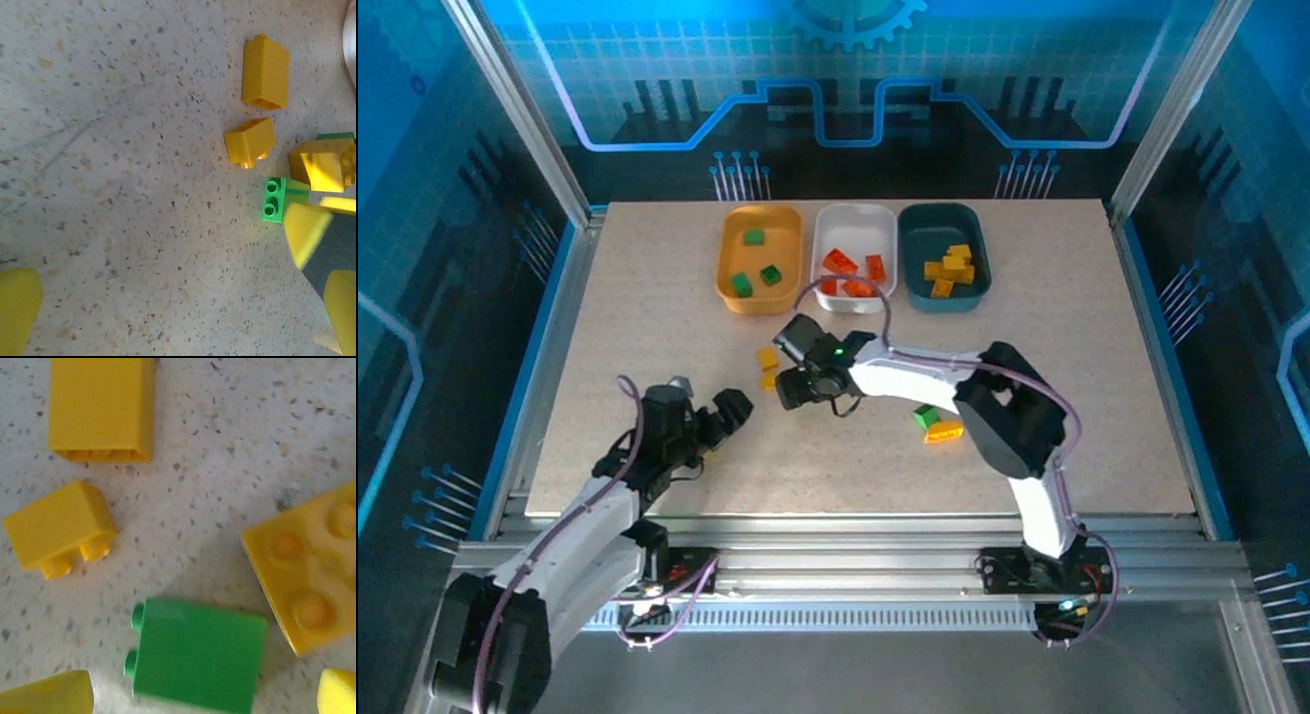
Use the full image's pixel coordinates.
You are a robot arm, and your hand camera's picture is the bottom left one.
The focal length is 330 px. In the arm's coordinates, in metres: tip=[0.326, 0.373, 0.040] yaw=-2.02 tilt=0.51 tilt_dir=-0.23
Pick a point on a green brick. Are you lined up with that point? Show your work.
Green brick: pixel (196, 655)
Spot straight below the gripper: (207, 677)
Error right in the image ≈ -0.003 m
Error up in the image ≈ 0.006 m
Image right, in the arm's axes = (cos(yaw), sin(yaw)) = (cos(-2.02), sin(-2.02)) = (-0.434, -0.901)
Image up, in the arm's axes = (-sin(yaw), cos(yaw)) = (0.901, -0.434)
Move = error right · image right + error up · image up = -0.003 · (-0.434, -0.901) + 0.006 · (0.901, -0.434) = (0.007, 0.000) m
New position = tip + move = (0.326, 0.373) + (0.007, 0.000) = (0.333, 0.373) m
Distance to move = √(0.007² + 0.000²) = 0.007 m
Lined up (within 0.02 m)? 0.007 < 0.02, so yes
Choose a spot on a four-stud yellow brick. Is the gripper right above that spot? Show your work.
Four-stud yellow brick: pixel (331, 563)
Spot straight below the gripper: (207, 677)
Error right in the image ≈ 0.030 m
Error up in the image ≈ 0.034 m
Image right, in the arm's axes = (cos(yaw), sin(yaw)) = (cos(-2.02), sin(-2.02)) = (-0.434, -0.901)
Image up, in the arm's axes = (-sin(yaw), cos(yaw)) = (0.901, -0.434)
Move = error right · image right + error up · image up = 0.030 · (-0.434, -0.901) + 0.034 · (0.901, -0.434) = (0.018, -0.042) m
New position = tip + move = (0.326, 0.373) + (0.018, -0.042) = (0.344, 0.331) m
Distance to move = √(0.018² + (-0.042)²) = 0.046 m
Lined up (within 0.02 m)? 0.046 ≥ 0.02, so no
